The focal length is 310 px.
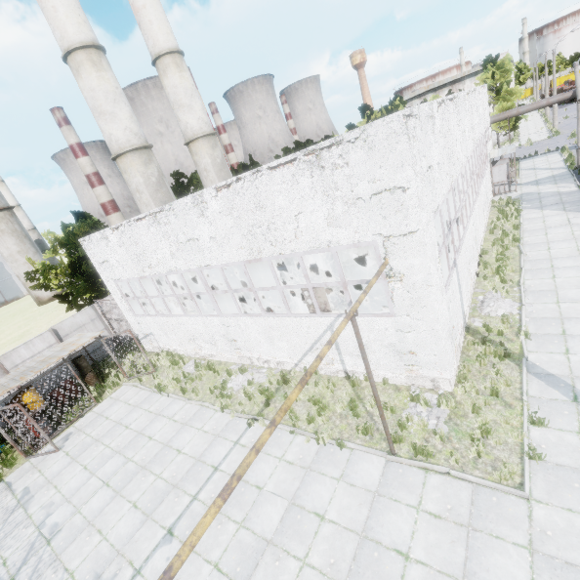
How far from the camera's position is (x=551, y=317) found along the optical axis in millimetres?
11180

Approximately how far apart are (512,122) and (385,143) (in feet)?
101

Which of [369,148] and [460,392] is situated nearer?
[369,148]

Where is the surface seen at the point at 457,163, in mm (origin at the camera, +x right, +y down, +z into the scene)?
(6501, -4919, 12381)

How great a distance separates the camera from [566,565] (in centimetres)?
557

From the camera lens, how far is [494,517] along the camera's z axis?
652cm

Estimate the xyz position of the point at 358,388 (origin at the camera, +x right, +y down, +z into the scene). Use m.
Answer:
(2.44, 3.50, 11.15)

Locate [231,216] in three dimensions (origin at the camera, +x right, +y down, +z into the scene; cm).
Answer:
(-203, -256, 1085)

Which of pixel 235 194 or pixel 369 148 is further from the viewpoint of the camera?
pixel 235 194

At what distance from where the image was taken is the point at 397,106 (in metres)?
34.2

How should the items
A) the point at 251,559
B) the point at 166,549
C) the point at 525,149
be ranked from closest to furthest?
the point at 251,559
the point at 166,549
the point at 525,149

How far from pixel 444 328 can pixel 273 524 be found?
276 inches

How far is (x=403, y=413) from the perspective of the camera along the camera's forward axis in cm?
947

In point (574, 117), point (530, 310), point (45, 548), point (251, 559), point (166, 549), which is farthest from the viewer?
point (574, 117)

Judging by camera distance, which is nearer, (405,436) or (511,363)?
(405,436)

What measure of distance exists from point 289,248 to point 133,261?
32.0 feet

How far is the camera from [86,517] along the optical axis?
9.91 meters

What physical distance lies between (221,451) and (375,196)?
944cm

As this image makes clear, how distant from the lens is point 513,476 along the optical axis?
7089 mm

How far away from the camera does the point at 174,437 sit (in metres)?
12.0

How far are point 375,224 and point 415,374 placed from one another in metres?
5.11

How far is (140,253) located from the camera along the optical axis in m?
15.1

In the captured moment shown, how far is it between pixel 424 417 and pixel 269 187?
26.1 feet
